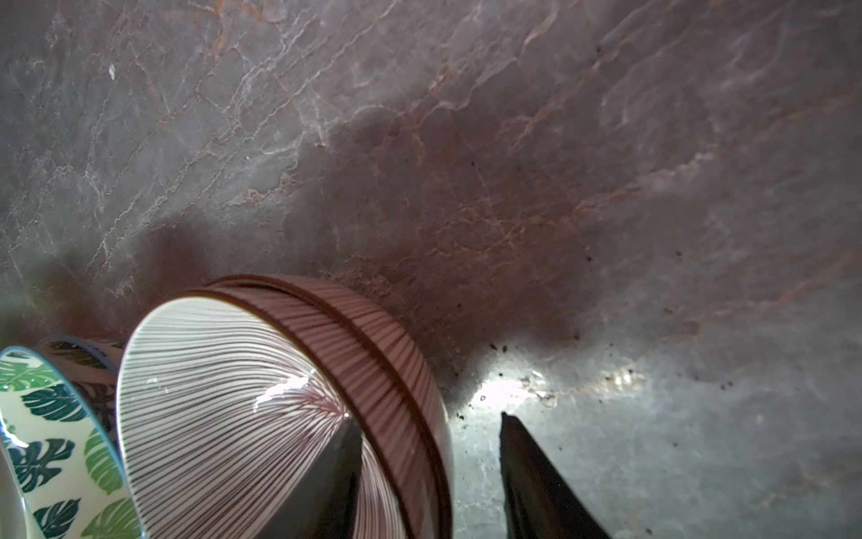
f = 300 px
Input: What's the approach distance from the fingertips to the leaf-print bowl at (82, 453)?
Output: 4.5 cm forward.
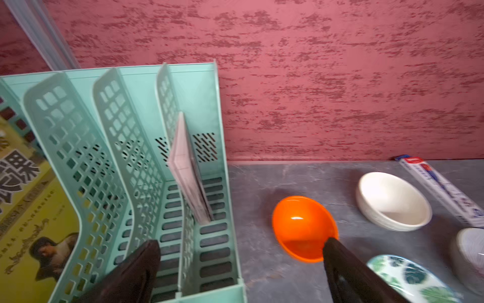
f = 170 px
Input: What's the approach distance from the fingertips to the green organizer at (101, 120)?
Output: 16.1 cm forward.
